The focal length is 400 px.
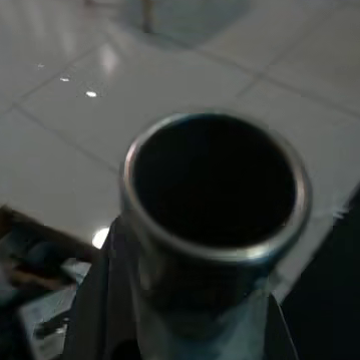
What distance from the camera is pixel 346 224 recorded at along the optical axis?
926mm

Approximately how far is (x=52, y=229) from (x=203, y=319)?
0.714 m

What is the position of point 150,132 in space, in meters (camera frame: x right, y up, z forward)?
(-0.005, 0.008, 0.065)

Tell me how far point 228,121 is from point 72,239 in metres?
0.709

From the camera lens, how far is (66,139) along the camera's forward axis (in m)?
1.096

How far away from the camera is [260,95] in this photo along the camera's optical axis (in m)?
1.185

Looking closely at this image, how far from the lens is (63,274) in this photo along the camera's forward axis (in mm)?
745

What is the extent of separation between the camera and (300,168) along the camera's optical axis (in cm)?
6.6

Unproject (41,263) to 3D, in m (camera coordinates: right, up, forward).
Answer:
(-0.270, -0.163, 0.762)

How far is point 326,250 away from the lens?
34.92 inches

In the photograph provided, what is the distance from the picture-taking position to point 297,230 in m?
0.066

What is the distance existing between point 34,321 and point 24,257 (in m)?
0.153

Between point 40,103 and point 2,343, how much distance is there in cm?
76.6

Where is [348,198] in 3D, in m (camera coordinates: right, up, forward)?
(0.385, -0.042, 0.966)

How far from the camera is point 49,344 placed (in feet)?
2.137

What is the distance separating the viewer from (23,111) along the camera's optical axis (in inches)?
45.95
